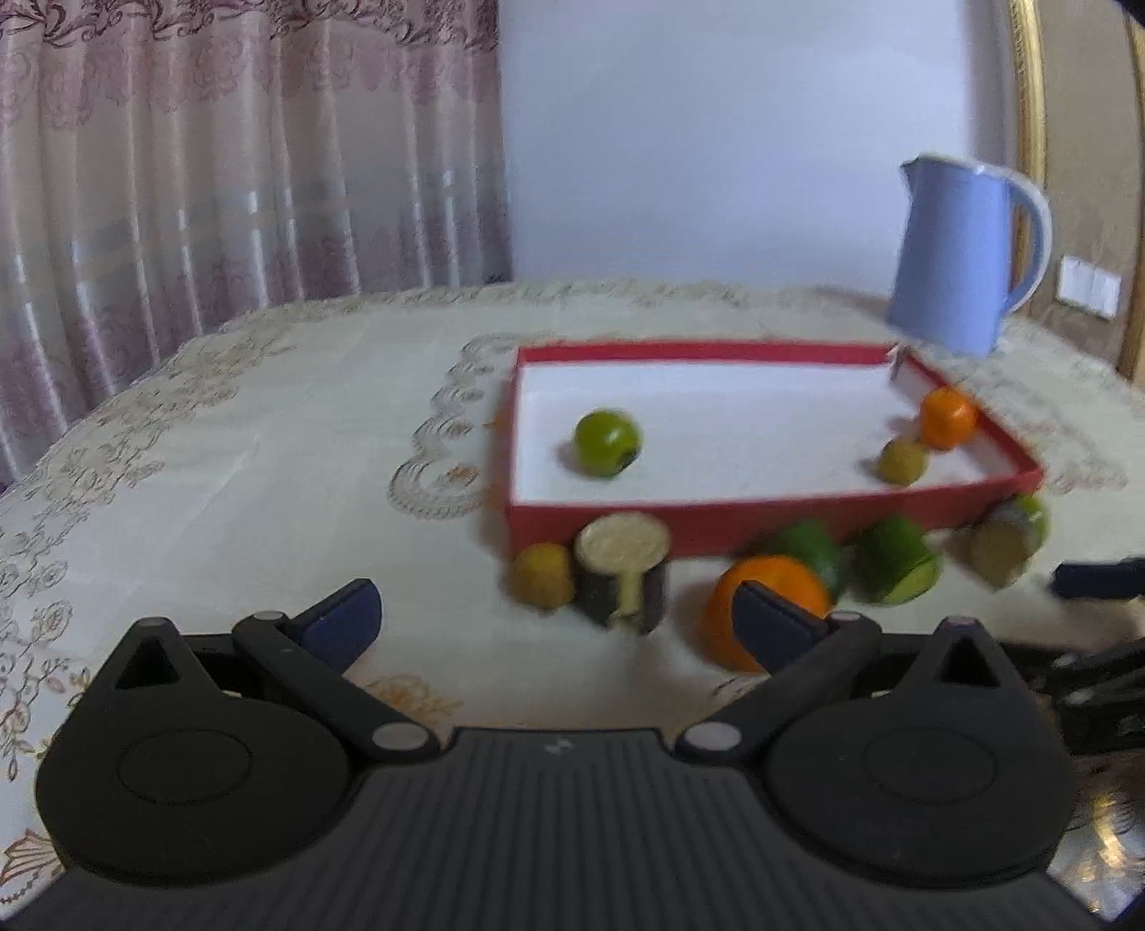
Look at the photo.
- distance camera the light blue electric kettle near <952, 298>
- About 0.477 meters
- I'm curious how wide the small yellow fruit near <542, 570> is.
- About 0.025 meters
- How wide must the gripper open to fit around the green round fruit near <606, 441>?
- About 0.035 meters
